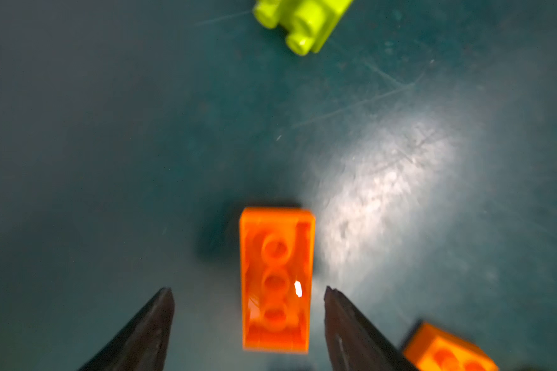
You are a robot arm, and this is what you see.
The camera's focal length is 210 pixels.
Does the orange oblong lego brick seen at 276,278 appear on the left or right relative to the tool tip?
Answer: right
